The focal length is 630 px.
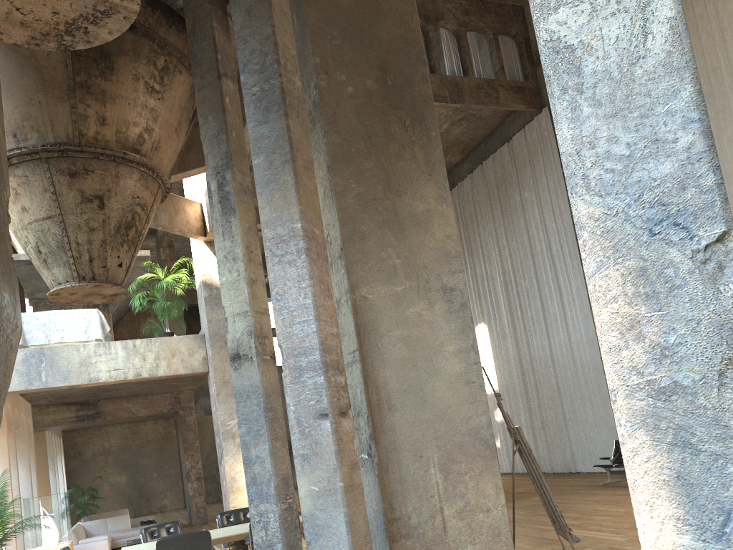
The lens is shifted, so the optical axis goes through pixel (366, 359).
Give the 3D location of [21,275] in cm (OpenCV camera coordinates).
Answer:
(-729, -179, 1330)

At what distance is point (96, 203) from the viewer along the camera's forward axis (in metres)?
6.46

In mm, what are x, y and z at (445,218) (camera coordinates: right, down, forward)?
(684, -1227, 5438)

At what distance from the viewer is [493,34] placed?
1506 cm

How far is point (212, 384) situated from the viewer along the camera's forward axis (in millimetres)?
11472

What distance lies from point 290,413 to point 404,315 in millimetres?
1506

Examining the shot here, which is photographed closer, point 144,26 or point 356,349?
point 356,349

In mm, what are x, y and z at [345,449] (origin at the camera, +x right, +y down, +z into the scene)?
(-135, 572, 4035)

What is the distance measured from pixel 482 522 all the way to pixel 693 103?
4.10 meters

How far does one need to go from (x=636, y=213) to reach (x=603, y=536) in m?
7.19

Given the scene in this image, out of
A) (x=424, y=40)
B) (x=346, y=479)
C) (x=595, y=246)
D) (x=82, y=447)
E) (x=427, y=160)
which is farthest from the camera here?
(x=82, y=447)

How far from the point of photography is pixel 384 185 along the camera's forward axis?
5275mm

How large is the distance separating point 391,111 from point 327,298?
2.17 meters

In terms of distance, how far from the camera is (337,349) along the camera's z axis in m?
4.22

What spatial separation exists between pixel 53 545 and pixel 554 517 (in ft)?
138

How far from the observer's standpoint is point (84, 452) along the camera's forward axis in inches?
994

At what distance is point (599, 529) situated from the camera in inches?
324

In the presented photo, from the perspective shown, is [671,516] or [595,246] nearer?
[671,516]

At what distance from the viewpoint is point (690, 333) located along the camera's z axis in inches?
55.4

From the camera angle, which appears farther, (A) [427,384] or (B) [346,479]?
(A) [427,384]

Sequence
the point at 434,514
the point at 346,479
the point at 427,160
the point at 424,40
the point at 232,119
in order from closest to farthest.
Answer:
the point at 346,479, the point at 434,514, the point at 427,160, the point at 232,119, the point at 424,40

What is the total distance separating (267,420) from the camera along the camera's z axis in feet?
18.6

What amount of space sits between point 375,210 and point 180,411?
46.4ft
